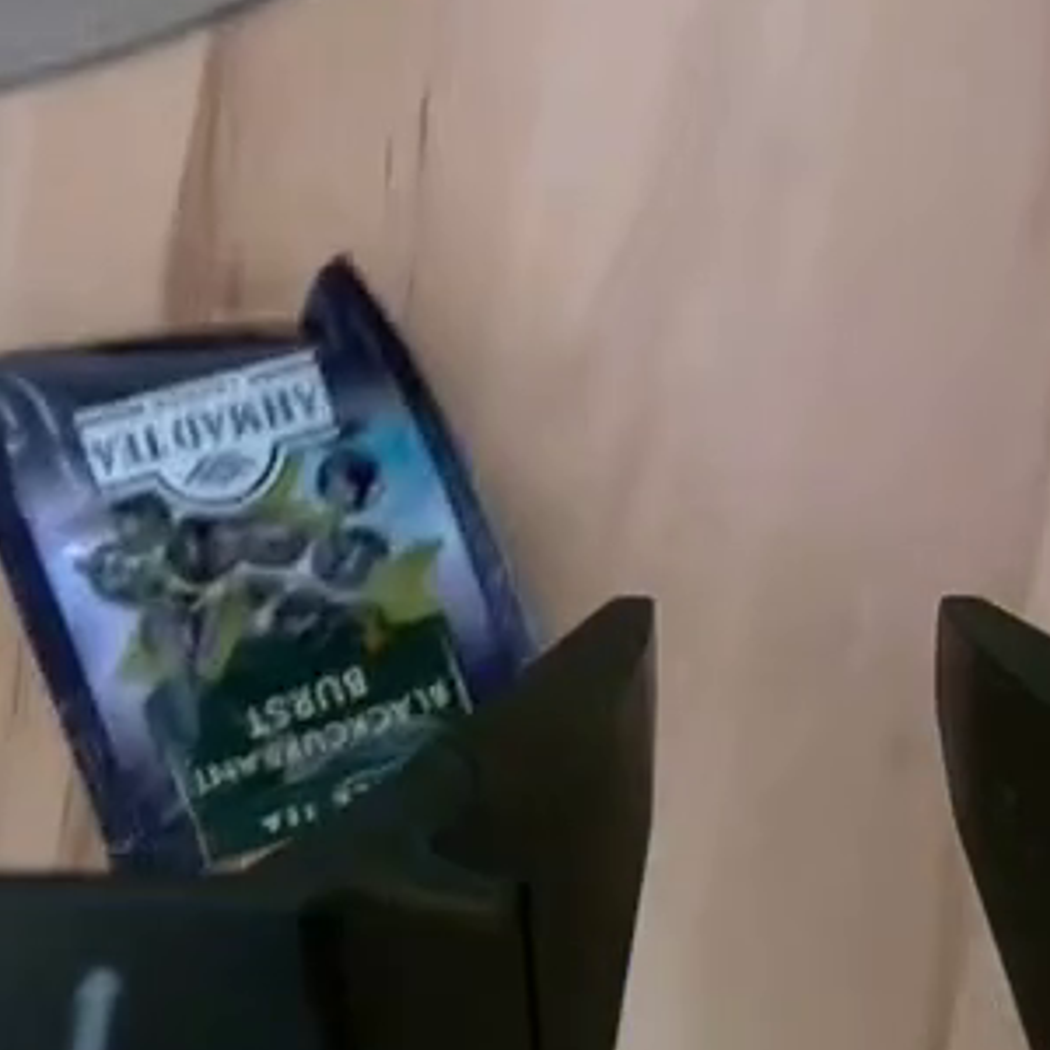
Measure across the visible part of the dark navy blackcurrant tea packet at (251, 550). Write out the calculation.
True size ~ 6.2 cm
Opposite edges: (30, 636), (464, 468)
Apparent size = sqrt((464 - 30)**2 + (636 - 468)**2) = 465 px
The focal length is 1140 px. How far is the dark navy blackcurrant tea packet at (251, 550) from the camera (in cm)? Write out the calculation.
Depth = focal length * true size / apparent size = 1140 * 6.2 / 465 = 15.2 cm
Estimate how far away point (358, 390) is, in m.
0.156
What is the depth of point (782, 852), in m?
0.179
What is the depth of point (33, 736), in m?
0.158
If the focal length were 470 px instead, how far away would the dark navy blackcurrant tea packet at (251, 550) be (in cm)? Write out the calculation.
Depth = focal length * true size / apparent size = 470 * 6.2 / 465 = 6.3 cm
